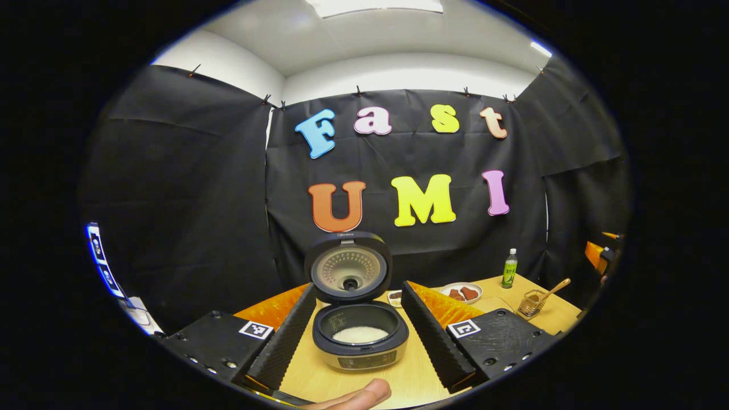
<question>Please tell me the depth of the spot at (407, 180) as seen from the camera. Answer in cm.</question>
<answer>96.7</answer>
<question>Ranking the spot at (287, 224) and the spot at (364, 291) by distance from the camera, which comes out farther?</question>
<answer>spot at (287, 224)</answer>
<question>distance from camera to the spot at (295, 160) in cm?</question>
<answer>99.5</answer>
<question>Find the distance between the spot at (471, 147) and the camera. Answer in cm.</question>
<answer>90.6</answer>
<question>What distance separates the spot at (294, 144) from the camera in cm?</question>
<answer>100.3</answer>
<question>Find the distance between the spot at (437, 150) and the camera. Answer in cm.</question>
<answer>94.1</answer>
<question>how far away is the spot at (471, 147) from the spot at (287, 224)
Answer in cm.</question>
<answer>120.5</answer>
